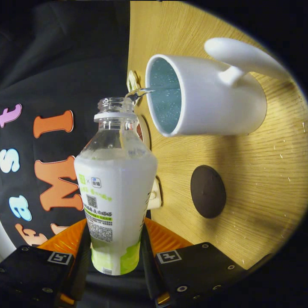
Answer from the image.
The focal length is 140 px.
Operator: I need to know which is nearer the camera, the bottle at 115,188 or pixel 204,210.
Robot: the bottle at 115,188
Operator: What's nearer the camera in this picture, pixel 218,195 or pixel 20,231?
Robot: pixel 218,195
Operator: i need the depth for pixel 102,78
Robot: 0.719 m
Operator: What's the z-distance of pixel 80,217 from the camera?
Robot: 0.622 m
